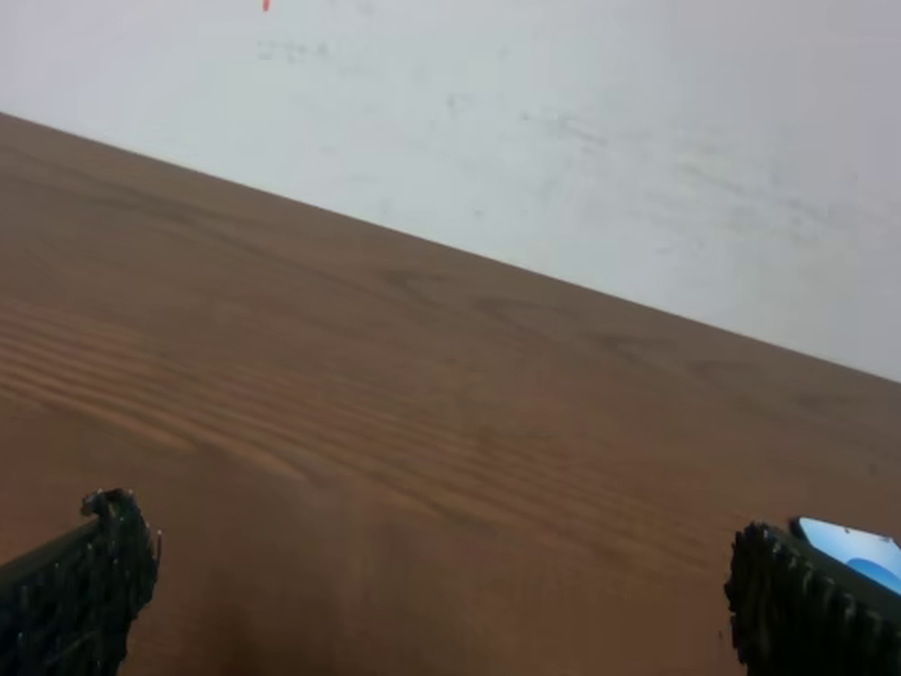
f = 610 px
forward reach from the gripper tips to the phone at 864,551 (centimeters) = 21
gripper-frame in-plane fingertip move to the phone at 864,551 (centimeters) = 27 to the right, then 22 down
